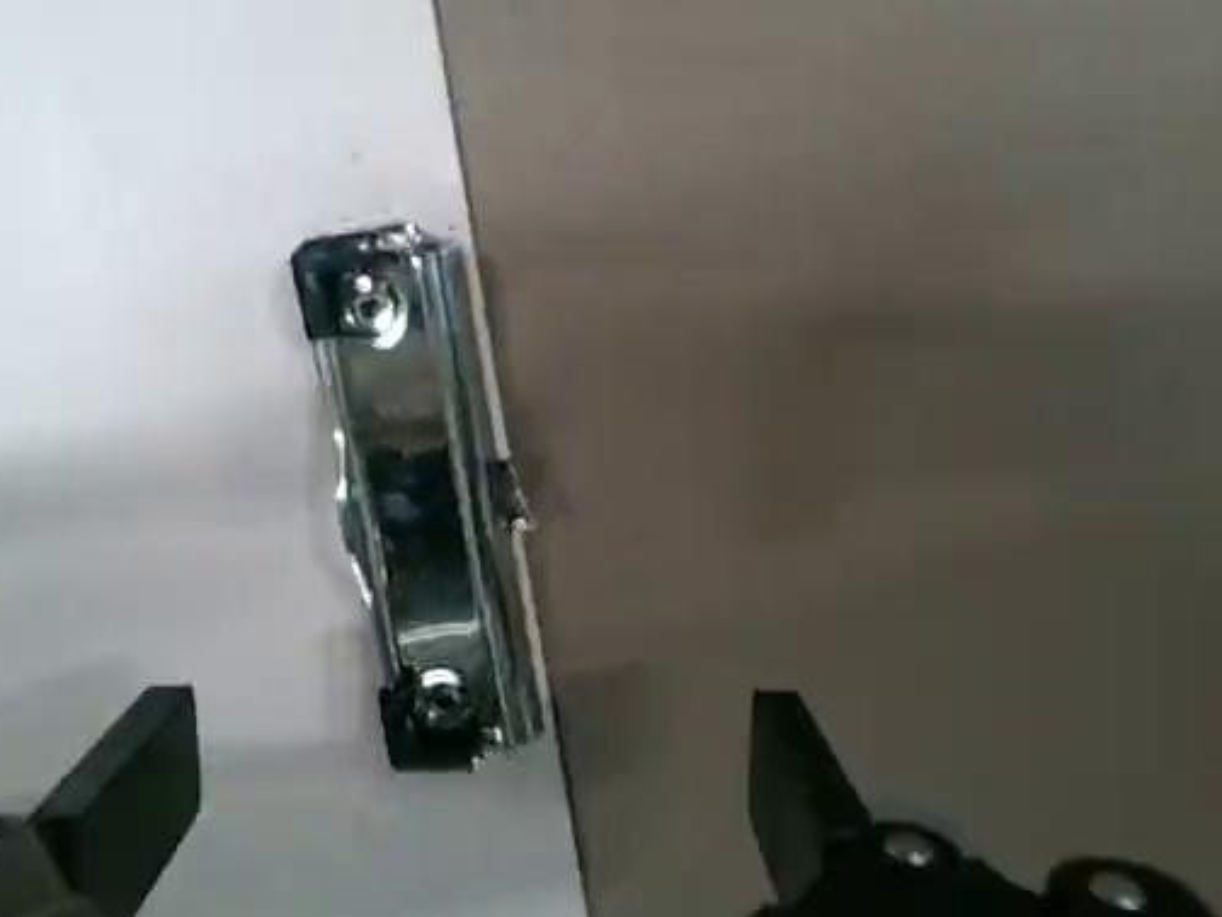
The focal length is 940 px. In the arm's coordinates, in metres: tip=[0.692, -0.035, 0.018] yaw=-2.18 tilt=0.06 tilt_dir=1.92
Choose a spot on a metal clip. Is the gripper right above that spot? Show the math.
Metal clip: at (432, 513)
Where the gripper would land: (484, 685)
Gap right in the picture ≈ -0.008 m
Gap up in the picture ≈ 0.032 m
Picture right, in the arm's axes = (cos(yaw), sin(yaw)) = (cos(-2.18), sin(-2.18)) = (-0.572, -0.820)
Picture up, in the arm's axes = (-sin(yaw), cos(yaw)) = (0.820, -0.572)
Move = gap right * picture right + gap up * picture up = -0.008 * (-0.572, -0.820) + 0.032 * (0.820, -0.572) = (0.031, -0.012) m
Target = tip + move = (0.692, -0.035) + (0.031, -0.012) = (0.723, -0.047) m
Distance to move = sqrt(0.031^2 + (-0.012)^2) = 0.033 m
Lined up (within 0.02 m)? 0.033 >= 0.02, so no
